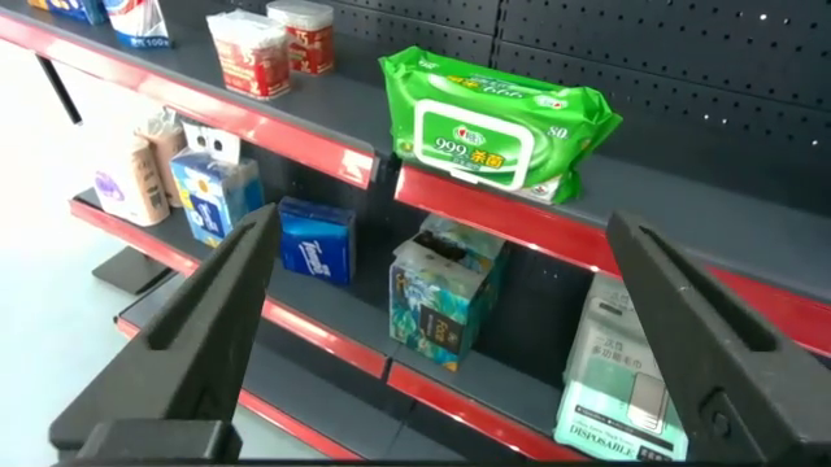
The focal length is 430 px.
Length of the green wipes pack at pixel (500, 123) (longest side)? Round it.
Approximately 0.19 m.
